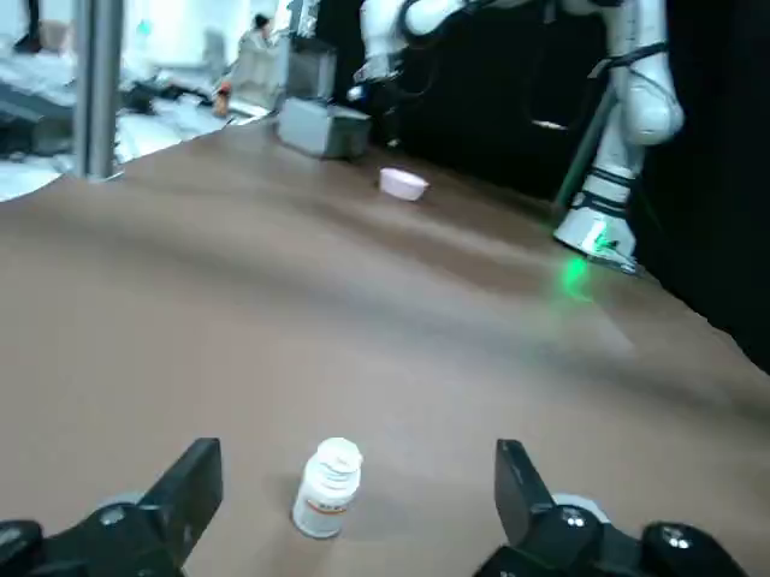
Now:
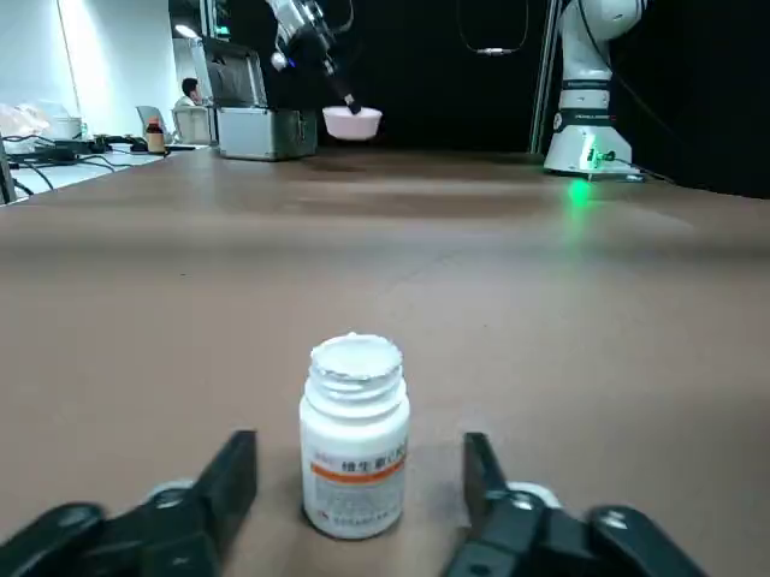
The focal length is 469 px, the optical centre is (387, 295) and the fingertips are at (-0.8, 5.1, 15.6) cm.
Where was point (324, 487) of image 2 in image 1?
[307, 510]
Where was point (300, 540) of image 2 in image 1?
[286, 533]
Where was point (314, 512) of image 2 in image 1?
[297, 519]
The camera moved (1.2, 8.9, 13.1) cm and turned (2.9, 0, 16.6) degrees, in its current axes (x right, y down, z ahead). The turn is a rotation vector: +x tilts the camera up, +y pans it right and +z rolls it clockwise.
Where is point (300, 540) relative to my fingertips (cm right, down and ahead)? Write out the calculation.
Same point in image 1: (286, 533)
Lens distortion: small
With the camera's turn undone = (286, 533) rotated by (-2.9, 0, -16.6) degrees = (361, 583)
Parallax in x = 361 − 300 = 61 px
Pixels from centre = 361 − 387 = -26 px
Depth = (focal length × move right − pixels from centre × move ahead) / parallax = (469 × 1.2 − (-26) × 13.1) / 61 = (562.8 − (-340.6)) / 61 = 903.4 / 61 = 14.8 cm
Right of the camera = (x − centre x) × depth / focal length = (300 − 387) × 14.8 / 469 = -2.7 cm
Down from the camera = (y − centre y) × depth / focal length = (540 − 295) × 14.8 / 469 = 7.7 cm
From the fingertips = (right, down, depth) − fingertips = (-2.7, 7.7, 14.8) − (-0.8, 5.1, 15.6) = (-1.9, 2.6, -0.8) cm
Between the fingers? no
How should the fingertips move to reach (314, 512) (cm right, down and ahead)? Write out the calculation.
Same point in image 1: (297, 519)
Lens distortion: small
With the camera's turn undone = (297, 519) rotated by (-2.9, 0, -16.6) degrees = (368, 566)
Parallax in x = 368 − 314 = 54 px
Pixels from centre = 368 − 387 = -19 px
Depth = (focal length × move right − pixels from centre × move ahead) / parallax = (469 × 1.2 − (-19) × 13.1) / 54 = (562.8 − (-248.9)) / 54 = 811.7 / 54 = 15.0 cm
Right of the camera = (x − centre x) × depth / focal length = (314 − 387) × 15.0 / 469 = -2.3 cm
Down from the camera = (y − centre y) × depth / focal length = (512 − 295) × 15.0 / 469 = 6.9 cm
From the fingertips = (right, down, depth) − fingertips = (-2.3, 6.9, 15.0) − (-0.8, 5.1, 15.6) = (-1.5, 1.8, -0.6) cm
Between the fingers? no
